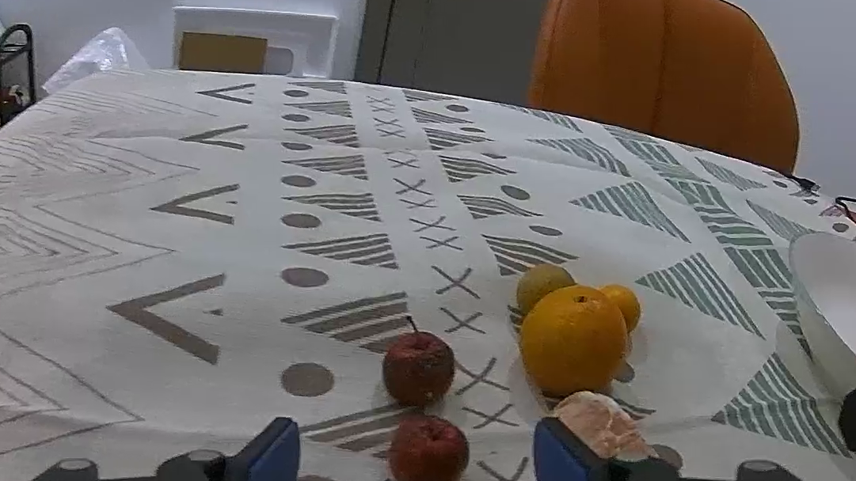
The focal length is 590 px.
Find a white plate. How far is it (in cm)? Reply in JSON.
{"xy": [845, 280], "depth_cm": 32.0}
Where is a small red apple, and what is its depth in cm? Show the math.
Location: (427, 448)
Endpoints: (392, 438), (460, 475)
Size in pixels = sqrt((460 - 392)^2 + (475 - 438)^2) = 77 px
Physical size ≈ 2.3 cm
Depth = focal length * physical size / size in pixels = 590 * 2.3 / 77 = 17.6 cm
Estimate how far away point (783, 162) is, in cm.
76.9
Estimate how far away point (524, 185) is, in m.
0.36
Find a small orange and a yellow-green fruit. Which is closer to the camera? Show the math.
Small orange: pixel (572, 334), depth ≈ 20.6 cm
Yellow-green fruit: pixel (537, 280), depth ≈ 24.4 cm
Depths: 20.6 < 24.4
Closer: small orange
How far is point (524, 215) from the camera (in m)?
0.32
